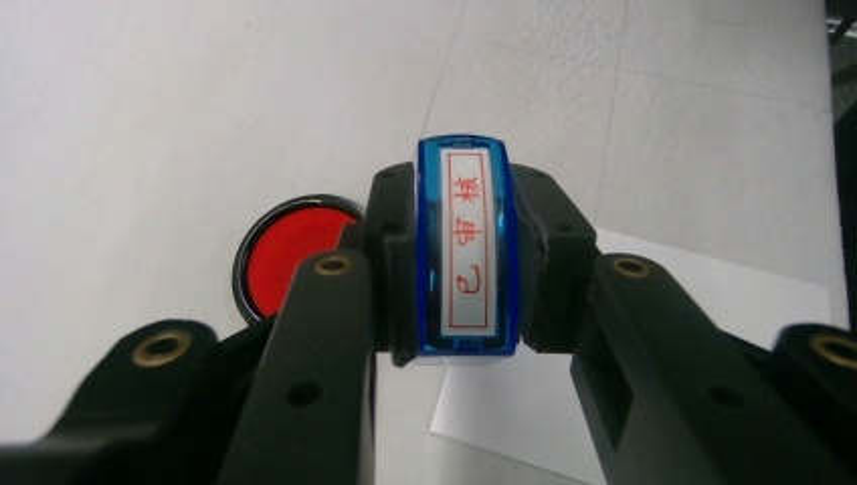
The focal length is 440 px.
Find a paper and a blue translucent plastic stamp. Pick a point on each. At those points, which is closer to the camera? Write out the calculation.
Paper: at (510, 411), depth ≈ 17.5 cm
Blue translucent plastic stamp: at (465, 195), depth ≈ 10.1 cm
Comparison: 10.1 < 17.5
Closer: blue translucent plastic stamp
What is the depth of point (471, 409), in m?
0.175
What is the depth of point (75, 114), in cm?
23.6
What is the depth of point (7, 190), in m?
0.220
